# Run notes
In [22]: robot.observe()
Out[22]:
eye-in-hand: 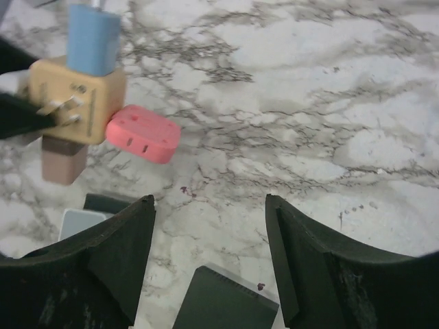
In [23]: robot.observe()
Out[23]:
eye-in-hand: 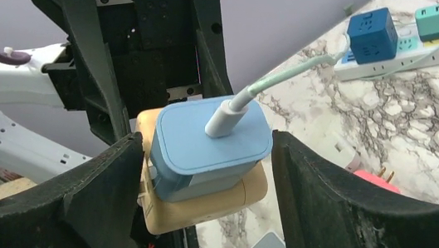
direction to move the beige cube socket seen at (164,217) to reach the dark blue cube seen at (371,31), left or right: right
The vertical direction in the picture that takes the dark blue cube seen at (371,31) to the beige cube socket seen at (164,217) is down.
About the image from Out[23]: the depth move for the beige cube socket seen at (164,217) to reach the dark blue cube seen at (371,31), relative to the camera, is farther
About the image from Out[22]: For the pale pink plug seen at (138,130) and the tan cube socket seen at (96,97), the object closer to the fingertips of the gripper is the pale pink plug.
